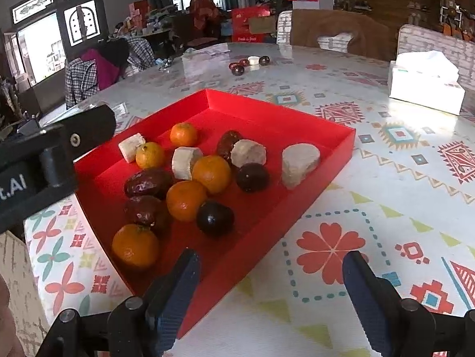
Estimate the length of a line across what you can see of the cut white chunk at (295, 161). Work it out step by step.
Physical span ≈ 3.9 cm
Endpoints: (281, 176), (313, 145)
Span in the image = √((313 - 281)² + (176 - 145)²) = 45 px
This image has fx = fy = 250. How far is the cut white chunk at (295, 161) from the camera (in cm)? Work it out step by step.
Distance from the camera = focal length × physical span / span in the image = 250 × 3.9 / 45 = 21.7 cm
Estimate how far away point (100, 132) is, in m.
0.095
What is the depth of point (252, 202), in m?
0.212
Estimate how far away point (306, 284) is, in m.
0.157
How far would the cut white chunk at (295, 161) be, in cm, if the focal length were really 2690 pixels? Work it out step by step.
Distance from the camera = focal length × physical span / span in the image = 2690 × 3.9 / 45 = 233.1 cm
